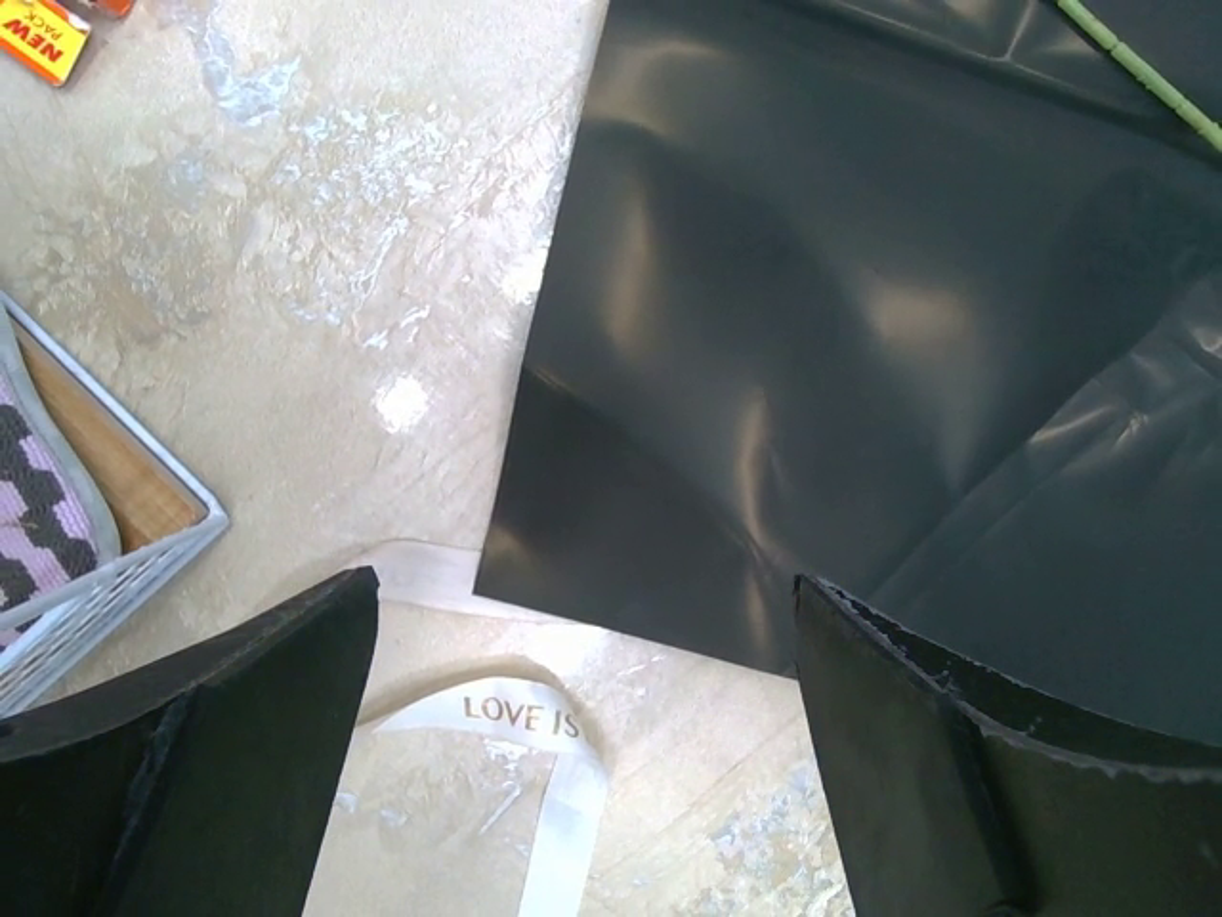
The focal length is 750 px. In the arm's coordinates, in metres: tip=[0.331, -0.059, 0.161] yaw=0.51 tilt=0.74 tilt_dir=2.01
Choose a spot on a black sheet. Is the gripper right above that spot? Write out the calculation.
Black sheet: pixel (875, 333)
Spot straight below the gripper: (570, 489)
Error right in the image ≈ 0.122 m
Error up in the image ≈ 0.063 m
Image right, in the arm's axes = (cos(yaw), sin(yaw)) = (cos(0.51), sin(0.51)) = (0.873, 0.488)
Image up, in the arm's axes = (-sin(yaw), cos(yaw)) = (-0.488, 0.873)
Move = error right × image right + error up × image up = 0.122 × (0.873, 0.488) + 0.063 × (-0.488, 0.873) = (0.076, 0.115) m
Goal = tip + move = (0.331, -0.059) + (0.076, 0.115) = (0.407, 0.056) m
Length of the move = √(0.076² + 0.115²) = 0.138 m
Lined up (within 0.02 m)? 0.138 ≥ 0.02, so no
